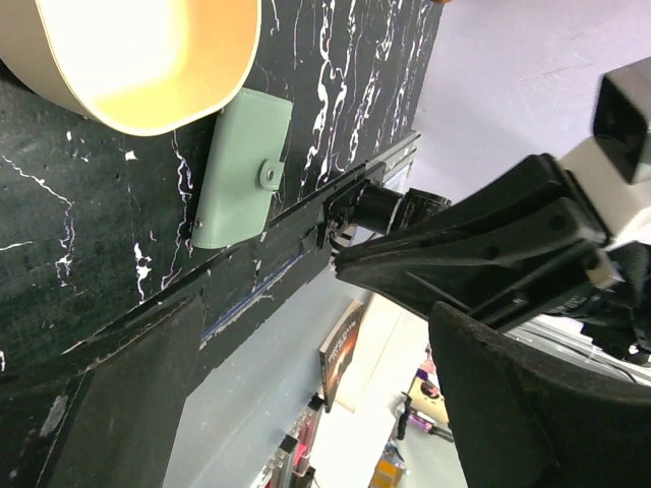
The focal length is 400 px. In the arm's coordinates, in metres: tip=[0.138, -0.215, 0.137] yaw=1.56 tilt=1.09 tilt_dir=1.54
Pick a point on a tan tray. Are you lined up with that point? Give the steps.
Tan tray: at (145, 66)
Where the gripper would land if lowered vertically: (83, 193)
Error right in the picture: about 0.053 m
Error up in the picture: about 0.039 m
Picture right, in the arm's axes = (cos(yaw), sin(yaw)) = (cos(1.56), sin(1.56)) = (0.011, 1.000)
Picture up, in the arm's axes = (-sin(yaw), cos(yaw)) = (-1.000, 0.011)
Move = error right * picture right + error up * picture up = 0.053 * (0.011, 1.000) + 0.039 * (-1.000, 0.011) = (-0.038, 0.053) m
Target = tip + move = (0.138, -0.215) + (-0.038, 0.053) = (0.100, -0.162) m
Length of the move = sqrt((-0.038)^2 + 0.053^2) = 0.065 m
Lined up (within 0.02 m)? 0.065 >= 0.02, so no
